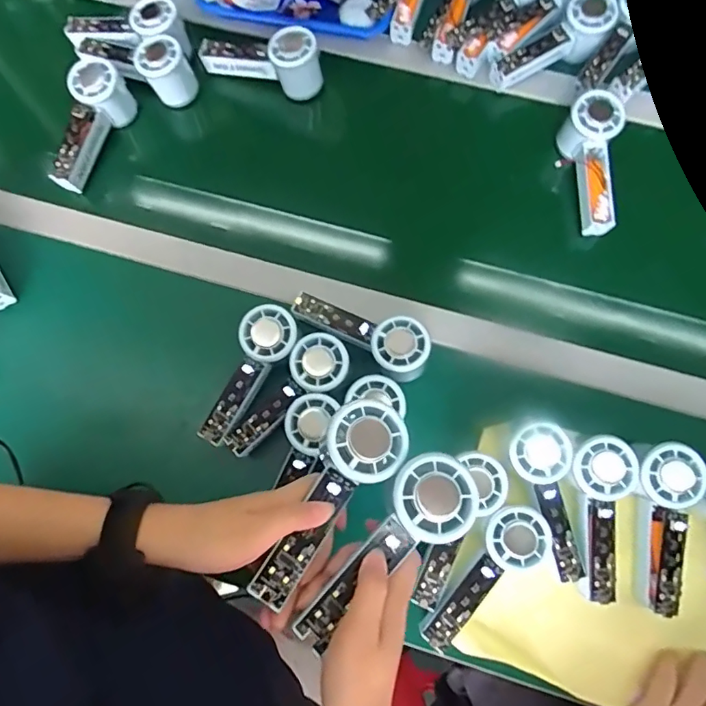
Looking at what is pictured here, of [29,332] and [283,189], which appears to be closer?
[29,332]

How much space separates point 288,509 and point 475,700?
1.543 ft

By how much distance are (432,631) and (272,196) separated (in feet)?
2.833

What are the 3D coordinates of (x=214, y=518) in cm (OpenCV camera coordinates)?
(-9.2, 10.9, 32.7)

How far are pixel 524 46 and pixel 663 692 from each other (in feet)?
2.281

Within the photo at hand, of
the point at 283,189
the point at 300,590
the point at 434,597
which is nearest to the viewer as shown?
the point at 300,590

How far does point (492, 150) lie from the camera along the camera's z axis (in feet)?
2.524

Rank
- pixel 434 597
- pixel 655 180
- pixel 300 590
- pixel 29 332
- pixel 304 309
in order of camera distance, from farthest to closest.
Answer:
pixel 655 180
pixel 29 332
pixel 304 309
pixel 434 597
pixel 300 590

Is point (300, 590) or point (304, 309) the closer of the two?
point (300, 590)

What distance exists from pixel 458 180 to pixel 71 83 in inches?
24.06

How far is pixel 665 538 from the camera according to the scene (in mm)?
451

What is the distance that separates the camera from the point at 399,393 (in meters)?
0.479

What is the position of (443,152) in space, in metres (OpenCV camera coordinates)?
(0.154, -0.340, 0.838)

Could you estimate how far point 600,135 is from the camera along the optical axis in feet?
1.794

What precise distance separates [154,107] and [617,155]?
2.089 feet

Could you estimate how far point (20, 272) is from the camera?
0.579 metres

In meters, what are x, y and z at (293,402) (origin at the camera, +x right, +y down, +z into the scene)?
(-0.057, 0.048, 0.479)

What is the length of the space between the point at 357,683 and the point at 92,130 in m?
0.631

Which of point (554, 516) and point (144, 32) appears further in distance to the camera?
point (144, 32)

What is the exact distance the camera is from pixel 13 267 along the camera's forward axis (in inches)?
22.73

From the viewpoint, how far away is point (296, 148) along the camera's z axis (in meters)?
0.933

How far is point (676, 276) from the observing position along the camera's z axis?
2.466ft

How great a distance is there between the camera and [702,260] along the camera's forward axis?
73.1 centimetres
